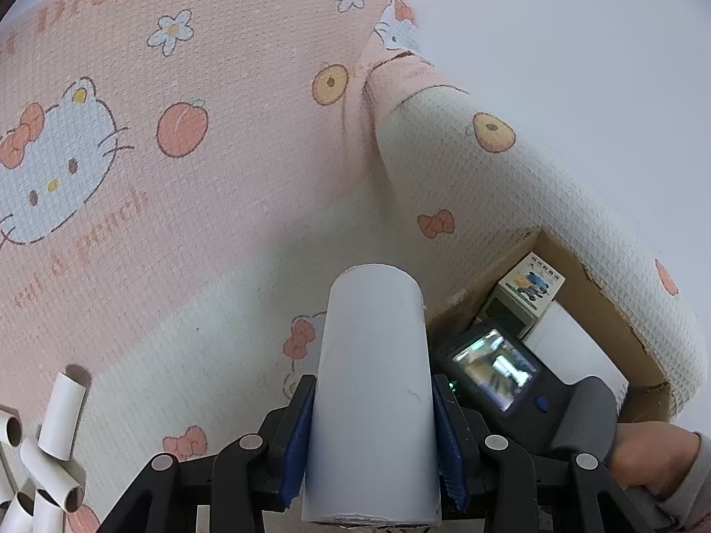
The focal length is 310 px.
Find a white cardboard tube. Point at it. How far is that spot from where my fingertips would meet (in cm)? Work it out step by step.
Where the fingertips would meet: pixel (378, 384), depth ≈ 13.1 cm
White cardboard tube: pixel (371, 468), depth ≈ 8.0 cm
Forward = object depth - fingertip depth = 8.0 - 13.1 = -5.1 cm
Right of the fingertips ≈ -0.2 cm
Down from the fingertips ≈ 1.3 cm
Straight-line distance = √(forward² + right² + down²) = √((-5.1)² + (-0.2)² + 1.3²) = 5.3 cm
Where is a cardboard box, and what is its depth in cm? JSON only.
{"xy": [580, 294], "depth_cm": 27.7}
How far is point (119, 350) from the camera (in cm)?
28.0
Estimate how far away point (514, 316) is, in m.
0.253
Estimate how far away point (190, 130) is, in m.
0.262
